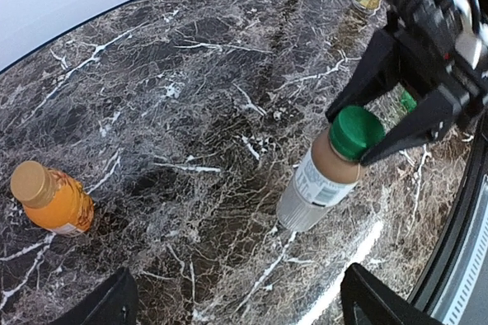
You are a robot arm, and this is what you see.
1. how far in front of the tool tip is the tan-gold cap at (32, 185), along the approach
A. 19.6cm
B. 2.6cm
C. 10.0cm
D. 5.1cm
C
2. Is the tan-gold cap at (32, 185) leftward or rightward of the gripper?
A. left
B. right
A
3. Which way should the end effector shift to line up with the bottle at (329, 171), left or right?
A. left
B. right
B
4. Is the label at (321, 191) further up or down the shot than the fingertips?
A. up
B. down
A
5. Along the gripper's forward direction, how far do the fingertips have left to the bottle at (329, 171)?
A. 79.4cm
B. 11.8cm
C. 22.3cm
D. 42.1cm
B
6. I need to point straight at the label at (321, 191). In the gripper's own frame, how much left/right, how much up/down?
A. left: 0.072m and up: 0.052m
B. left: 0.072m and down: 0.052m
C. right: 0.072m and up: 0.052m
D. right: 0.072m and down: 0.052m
D
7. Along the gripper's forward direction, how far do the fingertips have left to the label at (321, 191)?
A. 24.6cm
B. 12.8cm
B
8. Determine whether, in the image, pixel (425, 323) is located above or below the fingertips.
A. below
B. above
A
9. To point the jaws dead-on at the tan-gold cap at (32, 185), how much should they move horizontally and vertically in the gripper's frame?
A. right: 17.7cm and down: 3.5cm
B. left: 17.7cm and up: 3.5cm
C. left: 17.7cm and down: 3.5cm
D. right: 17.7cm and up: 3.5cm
C
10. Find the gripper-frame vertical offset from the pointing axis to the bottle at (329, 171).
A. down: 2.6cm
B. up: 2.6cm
A
